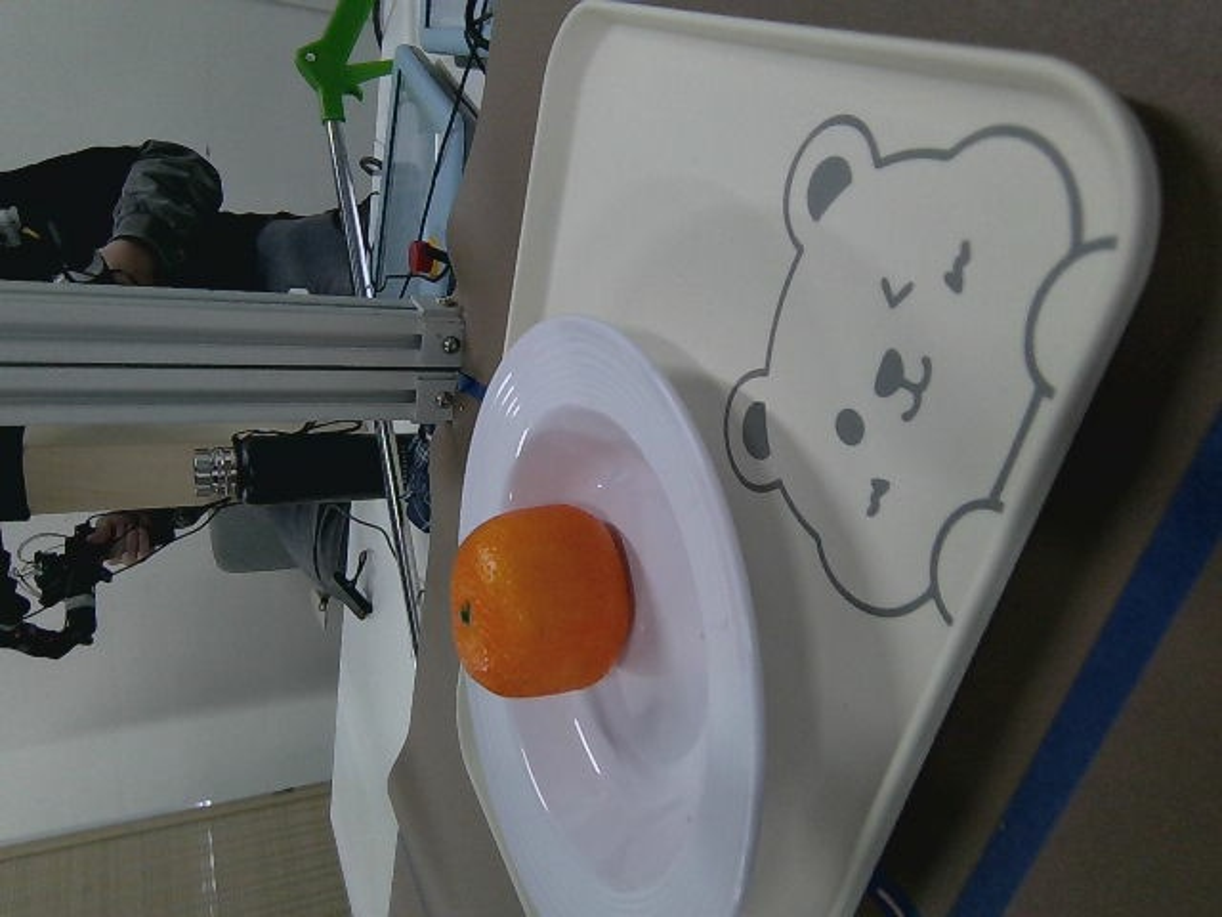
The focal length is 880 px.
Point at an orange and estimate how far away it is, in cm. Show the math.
Location: (541, 587)
Edges: (527, 508), (553, 691)
Apparent size = √((553 − 527)² + (691 − 508)²) = 185 px
Physical size ≈ 6.6 cm
Depth = focal length × physical size / apparent size = 880 × 6.6 / 185 = 31.4 cm
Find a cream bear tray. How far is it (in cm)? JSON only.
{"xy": [871, 247], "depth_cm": 21.6}
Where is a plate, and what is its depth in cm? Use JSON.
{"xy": [621, 784], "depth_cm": 32.7}
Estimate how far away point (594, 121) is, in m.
0.344
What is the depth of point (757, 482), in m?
0.260
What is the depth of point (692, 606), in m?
0.291
